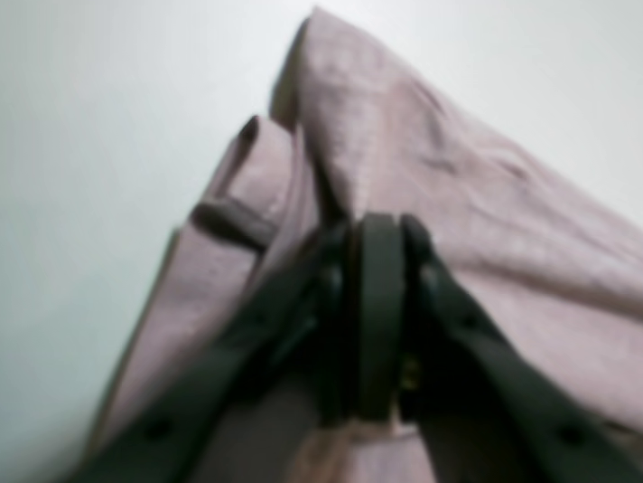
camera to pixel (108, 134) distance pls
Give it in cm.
12.7
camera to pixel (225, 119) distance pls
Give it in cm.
13.5
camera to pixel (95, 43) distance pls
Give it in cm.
12.7
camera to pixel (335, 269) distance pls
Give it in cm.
10.3
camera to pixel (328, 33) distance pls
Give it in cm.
14.3
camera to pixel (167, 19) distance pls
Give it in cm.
13.2
